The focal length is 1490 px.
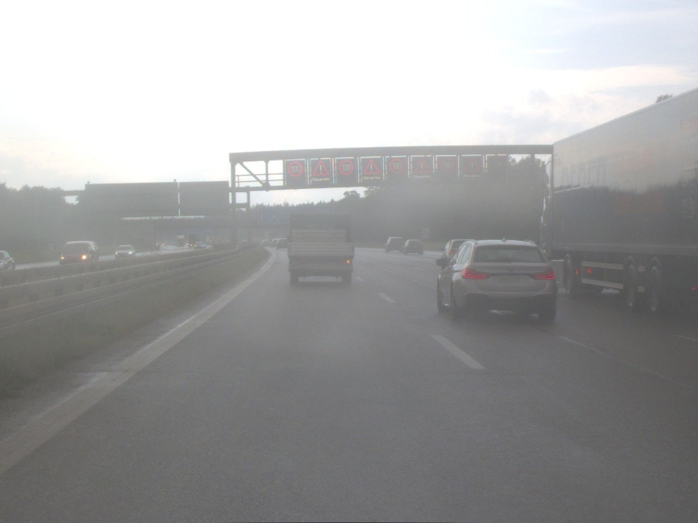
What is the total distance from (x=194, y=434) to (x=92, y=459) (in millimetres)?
1384

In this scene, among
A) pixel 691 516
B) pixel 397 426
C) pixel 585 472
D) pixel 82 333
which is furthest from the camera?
pixel 82 333

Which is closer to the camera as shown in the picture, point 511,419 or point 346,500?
point 346,500

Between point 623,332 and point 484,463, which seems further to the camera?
point 623,332

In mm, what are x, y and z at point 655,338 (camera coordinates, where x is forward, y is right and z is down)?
(24068, 4921, 1233)

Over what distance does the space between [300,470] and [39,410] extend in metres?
4.31

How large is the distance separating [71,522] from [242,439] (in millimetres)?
3421

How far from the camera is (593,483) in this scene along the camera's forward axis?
944 centimetres

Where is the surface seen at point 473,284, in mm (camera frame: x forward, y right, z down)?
(24700, 2047, 384)

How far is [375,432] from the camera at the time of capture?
39.0ft

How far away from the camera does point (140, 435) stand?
1187cm

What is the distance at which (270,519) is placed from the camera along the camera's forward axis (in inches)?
323

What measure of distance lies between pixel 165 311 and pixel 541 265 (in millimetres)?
7217

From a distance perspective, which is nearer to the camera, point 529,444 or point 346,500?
point 346,500

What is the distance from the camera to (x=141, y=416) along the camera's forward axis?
1286 centimetres

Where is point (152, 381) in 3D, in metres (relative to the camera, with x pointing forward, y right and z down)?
(15.86, -2.08, 1.27)

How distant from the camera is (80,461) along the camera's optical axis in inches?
406

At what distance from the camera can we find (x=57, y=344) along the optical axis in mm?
18467

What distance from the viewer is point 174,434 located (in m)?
11.9

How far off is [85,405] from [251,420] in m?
2.13

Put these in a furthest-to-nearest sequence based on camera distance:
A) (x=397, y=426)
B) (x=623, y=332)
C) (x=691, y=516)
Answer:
(x=623, y=332) > (x=397, y=426) > (x=691, y=516)

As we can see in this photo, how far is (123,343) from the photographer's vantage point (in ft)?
69.1

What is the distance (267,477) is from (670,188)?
15427mm
